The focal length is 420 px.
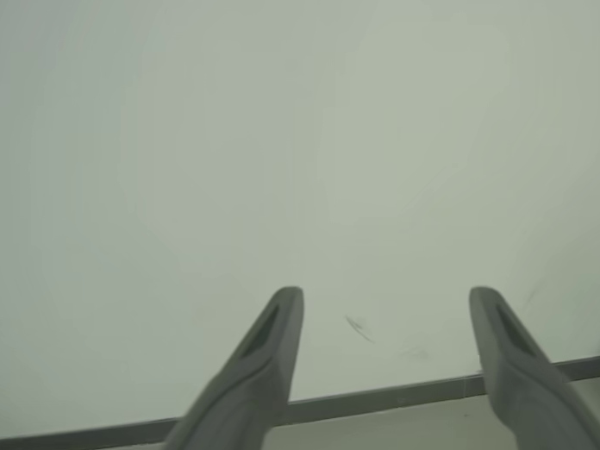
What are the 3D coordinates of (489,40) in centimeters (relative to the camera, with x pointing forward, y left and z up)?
(40.0, -18.9, 18.9)

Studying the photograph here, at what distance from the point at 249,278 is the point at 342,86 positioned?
267 millimetres

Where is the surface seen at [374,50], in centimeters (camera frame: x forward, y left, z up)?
(42.0, -7.4, 17.5)

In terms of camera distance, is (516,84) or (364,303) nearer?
(516,84)

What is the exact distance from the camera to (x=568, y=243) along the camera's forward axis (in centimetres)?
49.7

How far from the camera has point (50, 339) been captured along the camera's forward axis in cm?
63.2

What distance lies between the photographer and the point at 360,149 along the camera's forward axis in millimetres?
470

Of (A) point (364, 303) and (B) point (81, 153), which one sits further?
(A) point (364, 303)

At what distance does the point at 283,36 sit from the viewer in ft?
1.395

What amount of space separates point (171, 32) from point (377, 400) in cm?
55.7

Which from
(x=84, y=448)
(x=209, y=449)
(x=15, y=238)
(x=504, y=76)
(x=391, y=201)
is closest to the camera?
(x=209, y=449)

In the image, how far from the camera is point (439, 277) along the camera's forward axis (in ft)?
1.771

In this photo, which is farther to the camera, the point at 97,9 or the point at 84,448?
the point at 84,448

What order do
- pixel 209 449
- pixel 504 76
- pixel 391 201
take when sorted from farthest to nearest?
pixel 391 201
pixel 504 76
pixel 209 449

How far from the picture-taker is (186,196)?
0.517m

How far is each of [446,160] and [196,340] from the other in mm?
413

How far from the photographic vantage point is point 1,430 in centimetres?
72.7

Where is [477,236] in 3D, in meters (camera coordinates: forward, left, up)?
(0.505, -0.224, -0.014)

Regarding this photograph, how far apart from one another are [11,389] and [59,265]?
0.252 metres

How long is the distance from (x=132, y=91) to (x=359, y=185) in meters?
0.249

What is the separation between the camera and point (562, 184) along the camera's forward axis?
0.461 meters

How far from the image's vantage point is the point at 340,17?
41.0cm

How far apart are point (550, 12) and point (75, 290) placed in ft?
2.086
